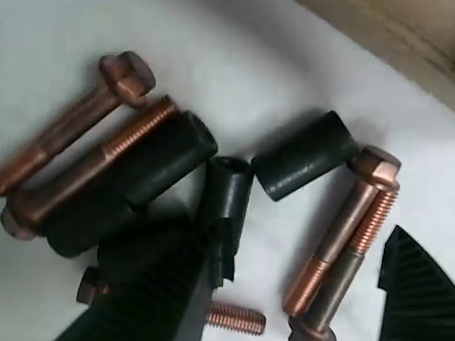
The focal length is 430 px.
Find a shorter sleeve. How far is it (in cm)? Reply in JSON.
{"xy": [305, 155], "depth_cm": 13.7}
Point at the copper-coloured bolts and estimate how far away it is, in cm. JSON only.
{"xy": [339, 229], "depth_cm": 15.3}
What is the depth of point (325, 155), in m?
0.137
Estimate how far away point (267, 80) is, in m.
0.146
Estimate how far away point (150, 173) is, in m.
0.140
